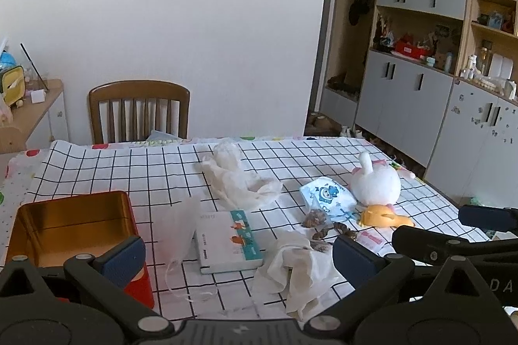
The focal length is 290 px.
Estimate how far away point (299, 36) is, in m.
1.392
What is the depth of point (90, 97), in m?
1.105
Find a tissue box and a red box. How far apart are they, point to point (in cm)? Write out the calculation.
Tissue box: at (224, 236), depth ~ 41.4 cm
Red box: at (406, 49), depth ~ 213.3 cm
Difference in the image plane ~ 188.4 cm
Depth difference = 213.3 - 41.4 = 171.9 cm
Straight-line distance = sqrt(difference in the image plane**2 + depth difference**2) = sqrt(188.4**2 + 171.9**2) = 255.0 cm
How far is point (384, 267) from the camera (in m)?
0.085
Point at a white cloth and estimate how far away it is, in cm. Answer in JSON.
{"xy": [313, 275], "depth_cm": 33.3}
